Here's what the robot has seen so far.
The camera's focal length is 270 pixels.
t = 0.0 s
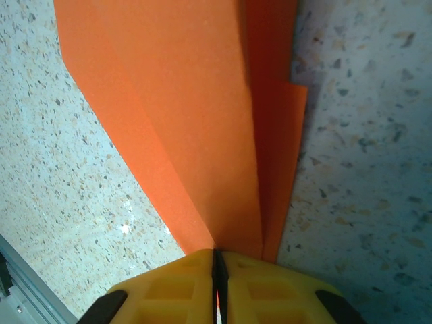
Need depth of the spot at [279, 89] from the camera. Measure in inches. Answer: 2.4
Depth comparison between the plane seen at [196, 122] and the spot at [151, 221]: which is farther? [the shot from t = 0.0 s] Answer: spot at [151, 221]
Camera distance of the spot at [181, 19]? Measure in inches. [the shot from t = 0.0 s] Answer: 2.5
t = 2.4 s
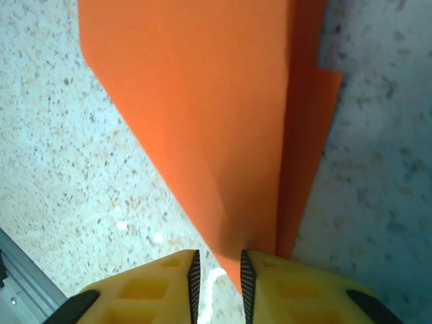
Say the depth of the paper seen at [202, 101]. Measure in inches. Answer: 3.3
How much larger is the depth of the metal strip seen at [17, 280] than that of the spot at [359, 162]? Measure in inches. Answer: 9.8
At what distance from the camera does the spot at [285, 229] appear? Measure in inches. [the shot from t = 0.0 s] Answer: 2.9
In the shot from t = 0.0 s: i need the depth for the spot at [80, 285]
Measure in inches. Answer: 7.5
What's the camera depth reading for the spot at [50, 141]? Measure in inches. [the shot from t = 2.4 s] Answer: 6.2
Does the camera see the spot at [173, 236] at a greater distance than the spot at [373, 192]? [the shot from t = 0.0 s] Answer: Yes.
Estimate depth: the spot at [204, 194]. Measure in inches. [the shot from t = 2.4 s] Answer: 3.8
